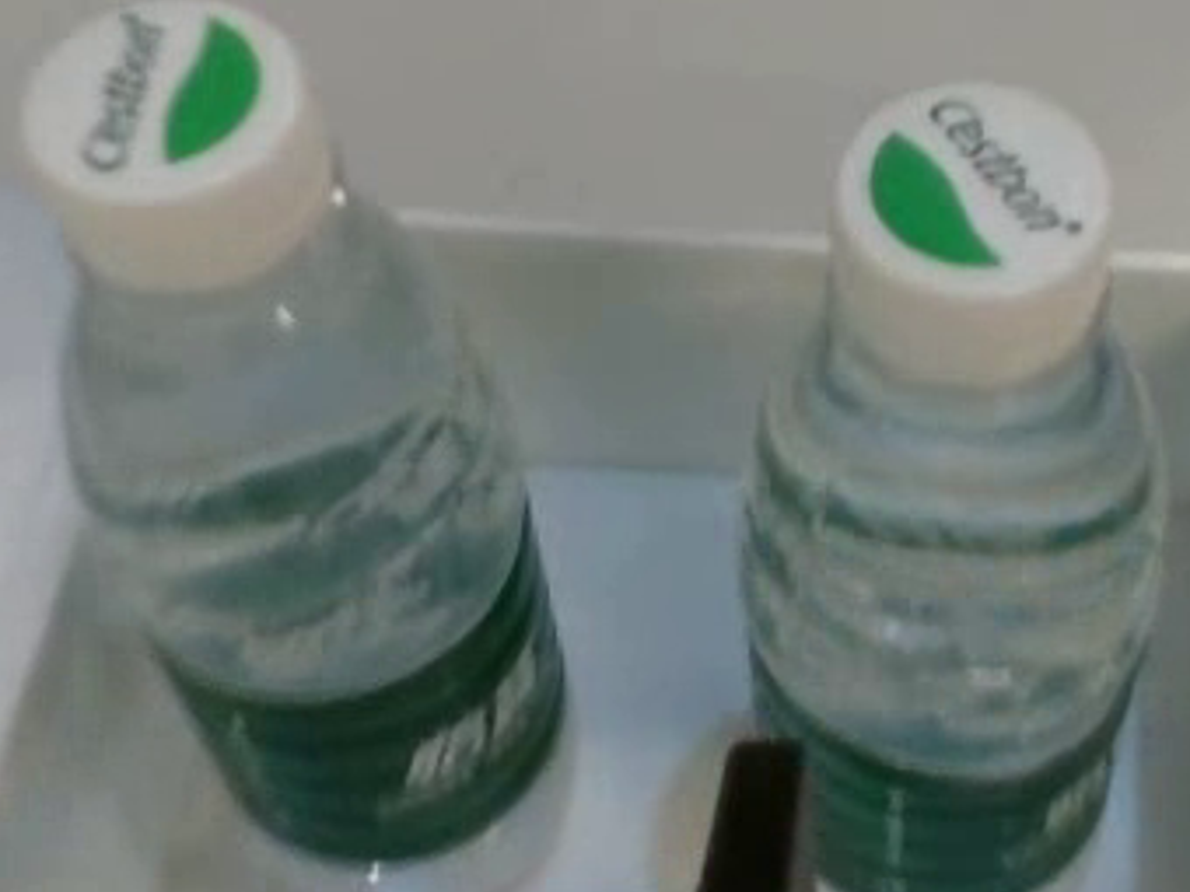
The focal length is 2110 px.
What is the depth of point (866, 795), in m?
0.311
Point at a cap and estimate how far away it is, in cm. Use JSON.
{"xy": [176, 148], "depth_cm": 23.6}
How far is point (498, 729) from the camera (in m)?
0.337
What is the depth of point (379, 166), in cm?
49.4
